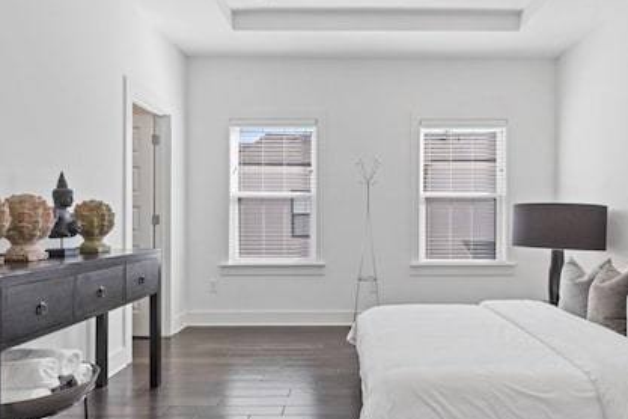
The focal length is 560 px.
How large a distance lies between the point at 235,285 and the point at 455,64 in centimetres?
306

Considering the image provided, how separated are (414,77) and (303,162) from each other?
137 centimetres

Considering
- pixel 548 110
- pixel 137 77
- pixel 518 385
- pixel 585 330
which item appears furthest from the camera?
pixel 548 110

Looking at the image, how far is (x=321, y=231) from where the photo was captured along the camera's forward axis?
216 inches

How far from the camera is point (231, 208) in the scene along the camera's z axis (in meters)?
5.59

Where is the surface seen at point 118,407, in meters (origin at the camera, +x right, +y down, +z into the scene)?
(-1.13, 1.15, 3.29)

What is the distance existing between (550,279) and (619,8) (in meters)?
2.15

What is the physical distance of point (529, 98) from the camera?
5.39m

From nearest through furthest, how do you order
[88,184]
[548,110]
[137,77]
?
[88,184], [137,77], [548,110]

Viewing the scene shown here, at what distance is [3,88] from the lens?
279cm

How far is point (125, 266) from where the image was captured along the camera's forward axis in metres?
3.11

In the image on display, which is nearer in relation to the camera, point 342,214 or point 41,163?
point 41,163

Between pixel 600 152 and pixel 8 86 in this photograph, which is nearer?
pixel 8 86

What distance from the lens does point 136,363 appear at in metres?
4.26

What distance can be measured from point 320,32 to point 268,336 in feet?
8.85

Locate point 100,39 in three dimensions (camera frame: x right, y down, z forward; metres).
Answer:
(-1.38, -1.10, 3.76)

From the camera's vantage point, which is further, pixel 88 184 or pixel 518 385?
pixel 88 184

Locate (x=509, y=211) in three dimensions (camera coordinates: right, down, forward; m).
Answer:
(1.94, 0.02, 5.41)

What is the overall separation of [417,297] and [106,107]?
3.26 meters

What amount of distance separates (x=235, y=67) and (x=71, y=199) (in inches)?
115

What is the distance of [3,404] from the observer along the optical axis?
209 centimetres

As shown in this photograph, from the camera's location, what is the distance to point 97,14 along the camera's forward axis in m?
3.71

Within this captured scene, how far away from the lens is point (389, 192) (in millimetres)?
5456
